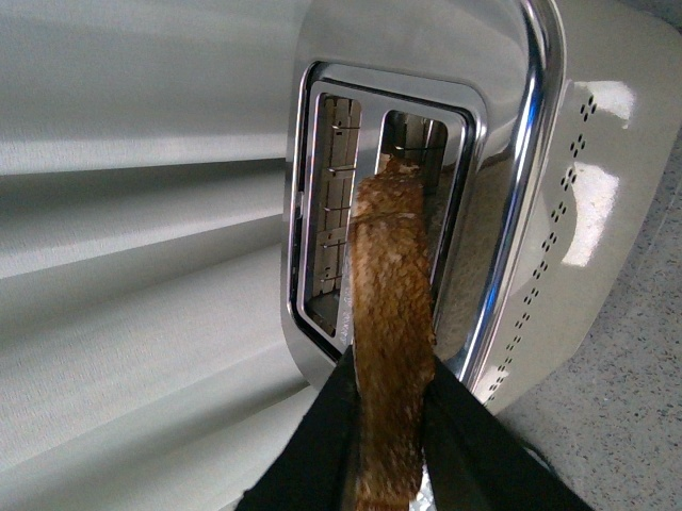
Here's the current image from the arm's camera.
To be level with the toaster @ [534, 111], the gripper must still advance 7 cm.
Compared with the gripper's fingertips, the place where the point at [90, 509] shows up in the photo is lower.
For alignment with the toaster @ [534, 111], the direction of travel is right.
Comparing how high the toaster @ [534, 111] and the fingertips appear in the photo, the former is higher.
